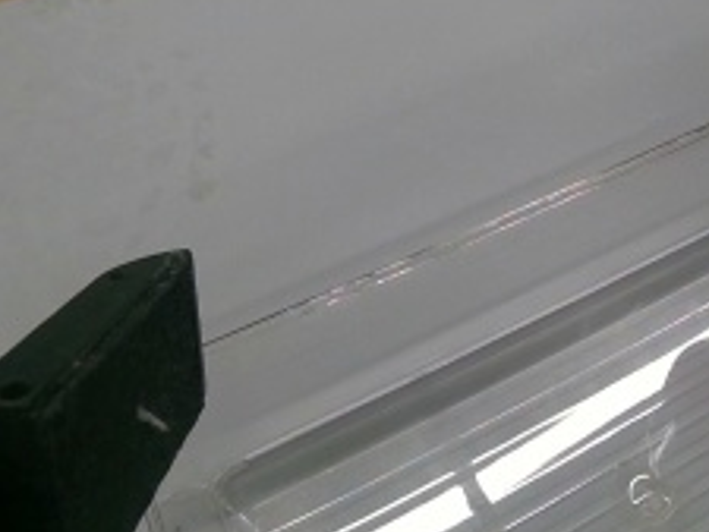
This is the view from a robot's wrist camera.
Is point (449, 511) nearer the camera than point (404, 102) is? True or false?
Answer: True
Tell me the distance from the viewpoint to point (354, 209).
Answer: About 29.4 centimetres
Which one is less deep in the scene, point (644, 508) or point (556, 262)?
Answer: Point (644, 508)
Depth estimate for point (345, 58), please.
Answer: About 34.4 centimetres
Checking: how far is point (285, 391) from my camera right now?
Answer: About 25.1 centimetres
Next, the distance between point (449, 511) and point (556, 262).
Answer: About 10.6 centimetres
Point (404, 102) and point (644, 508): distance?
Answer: About 20.3 centimetres
